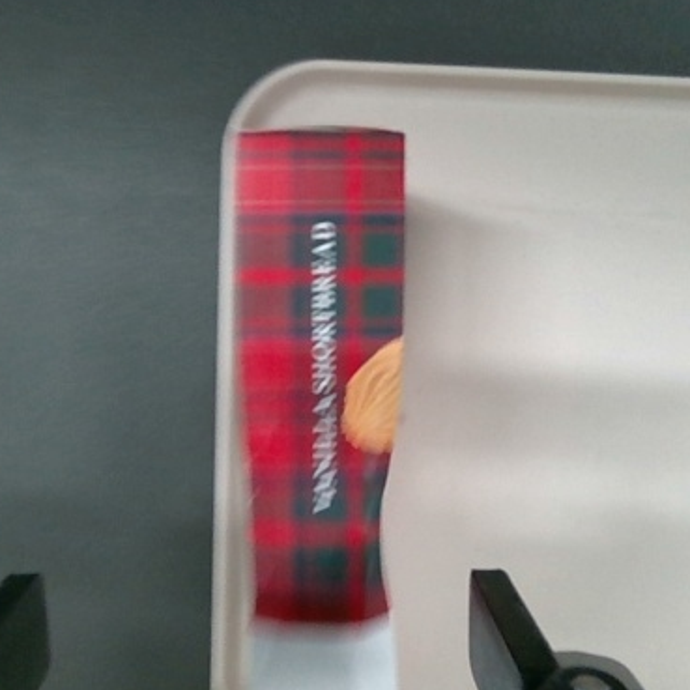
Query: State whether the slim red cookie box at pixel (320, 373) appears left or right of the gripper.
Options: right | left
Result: right
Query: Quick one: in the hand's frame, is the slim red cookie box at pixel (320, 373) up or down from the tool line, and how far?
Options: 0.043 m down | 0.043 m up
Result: 0.043 m up
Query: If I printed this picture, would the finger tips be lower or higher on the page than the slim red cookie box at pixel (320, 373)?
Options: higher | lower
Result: lower
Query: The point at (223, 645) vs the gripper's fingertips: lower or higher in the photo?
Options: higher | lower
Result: lower
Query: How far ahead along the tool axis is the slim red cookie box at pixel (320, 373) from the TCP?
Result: 0.020 m
